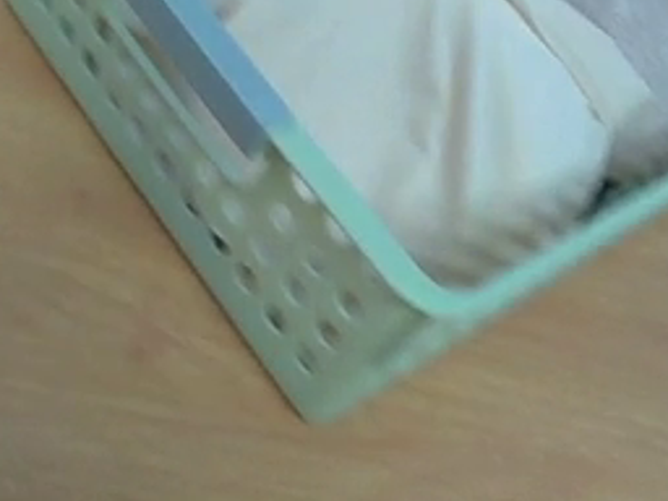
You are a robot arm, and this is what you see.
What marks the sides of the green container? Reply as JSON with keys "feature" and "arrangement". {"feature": "small round holes", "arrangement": "rows"}
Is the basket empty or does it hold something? It holds some fabric, including a cream piece and a grey one.
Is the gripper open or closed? I can't tell, because no gripper fingers are clearly visible in the photo.
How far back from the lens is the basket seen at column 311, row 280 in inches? About 10.9 inches
